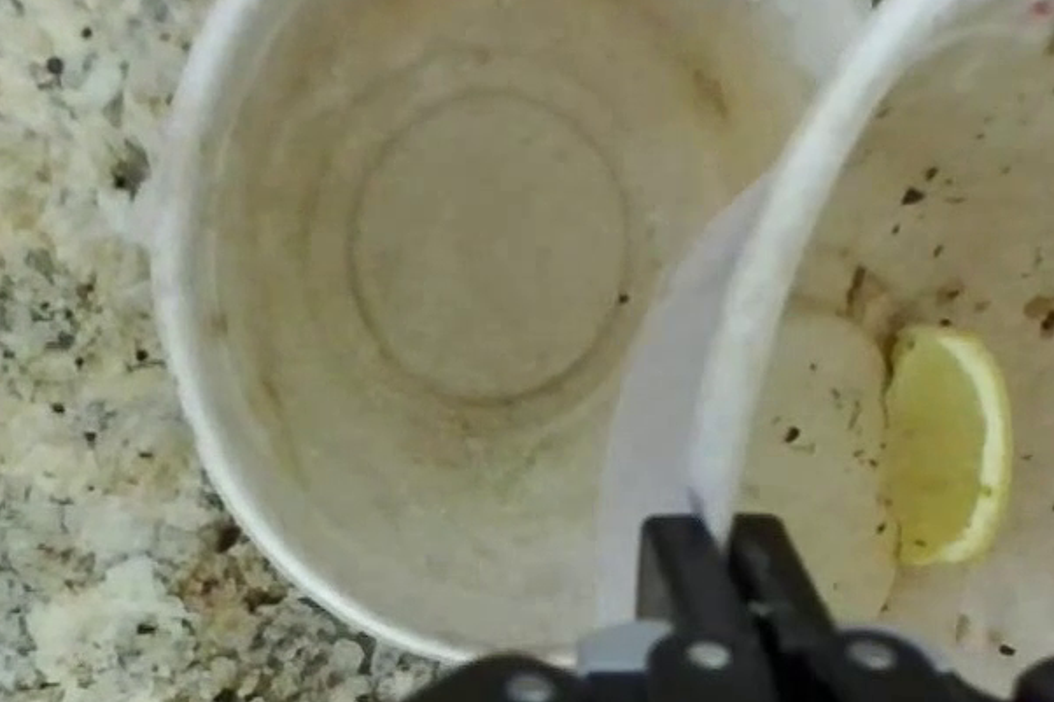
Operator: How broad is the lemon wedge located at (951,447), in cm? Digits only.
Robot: 2.3
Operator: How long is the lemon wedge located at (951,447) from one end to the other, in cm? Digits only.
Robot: 4.4
